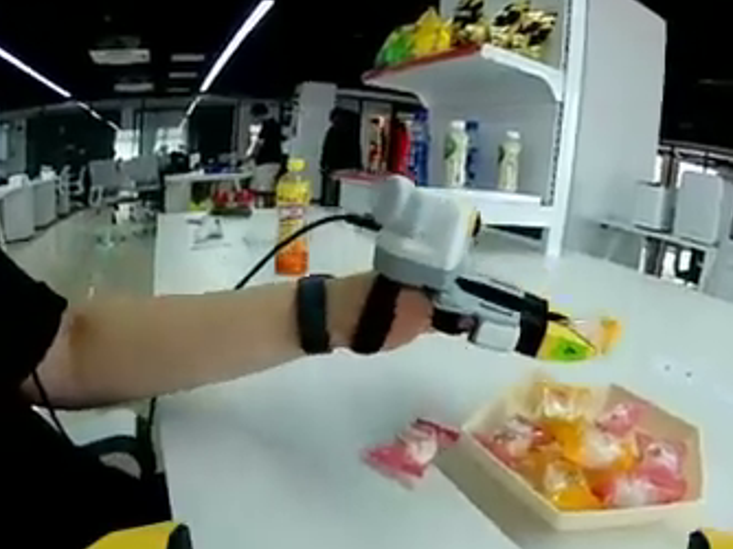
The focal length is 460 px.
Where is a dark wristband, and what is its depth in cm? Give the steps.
Location: (314, 339)
Endpoints: (313, 275), (313, 354)
Size in the image = 354 - 275 = 79 px
Physical size ~ 6.5 cm
Distance from the camera = focal length * physical size / size in the image = 460 * 6.5 / 79 = 37.8 cm
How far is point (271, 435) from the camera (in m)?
0.366
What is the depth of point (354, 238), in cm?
127.5
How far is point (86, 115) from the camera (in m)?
4.745
